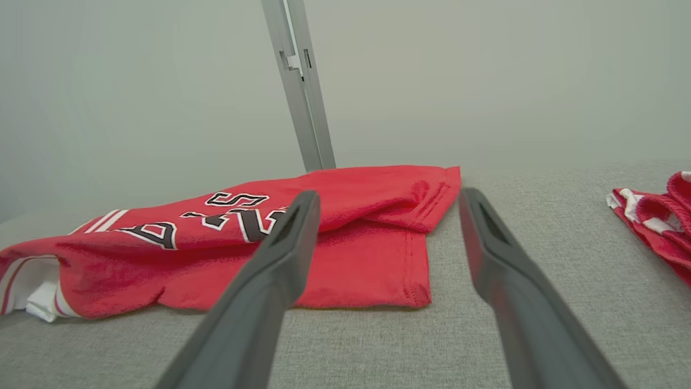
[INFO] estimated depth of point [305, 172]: 80 cm
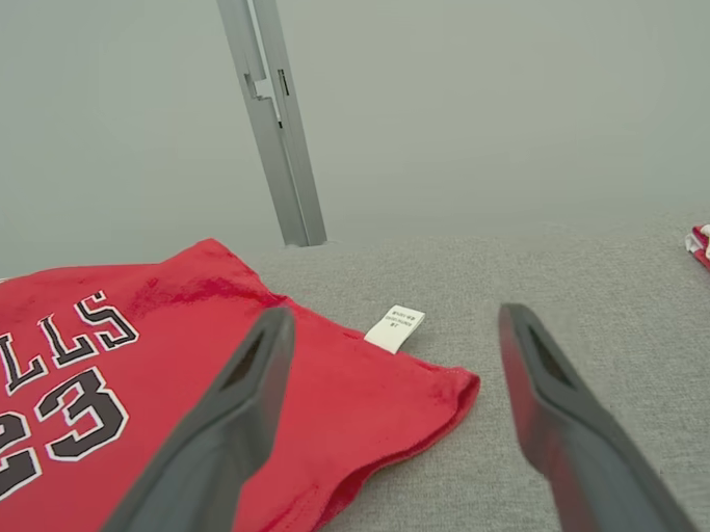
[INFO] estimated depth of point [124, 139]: 80 cm
